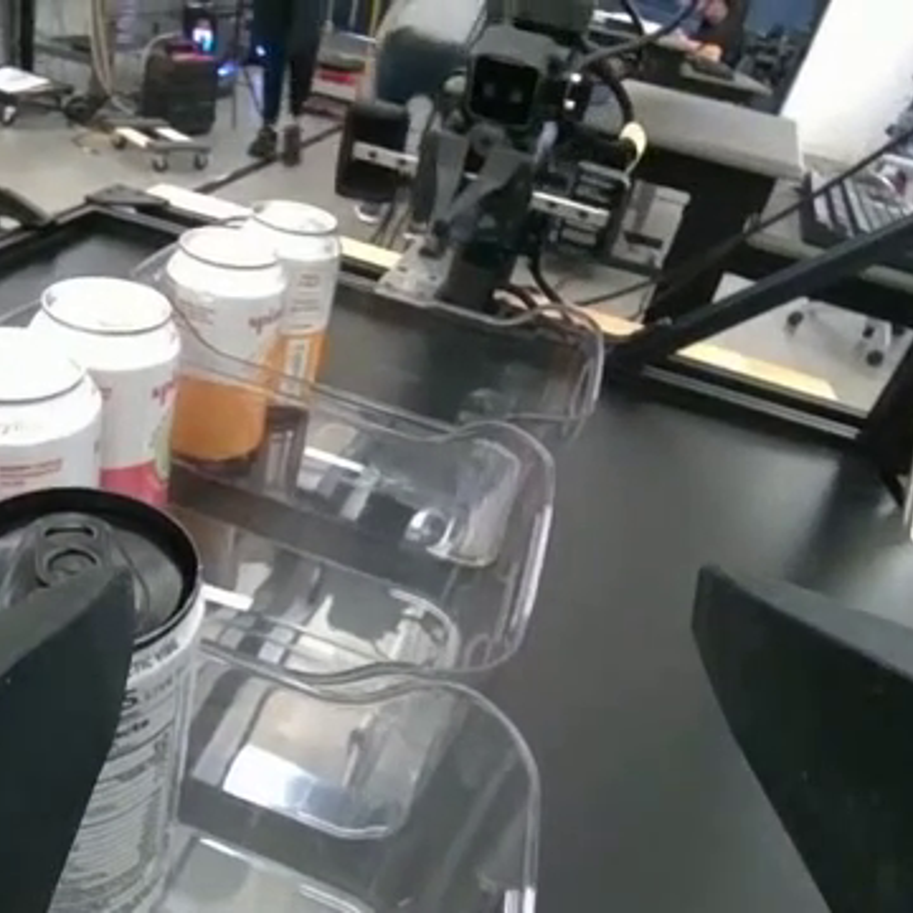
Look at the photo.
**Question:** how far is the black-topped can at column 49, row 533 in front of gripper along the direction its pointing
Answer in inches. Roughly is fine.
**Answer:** 3in

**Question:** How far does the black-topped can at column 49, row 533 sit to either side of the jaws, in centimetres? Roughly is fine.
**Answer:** left: 7cm

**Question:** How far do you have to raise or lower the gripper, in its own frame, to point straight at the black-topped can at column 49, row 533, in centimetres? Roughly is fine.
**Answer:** down: 2cm

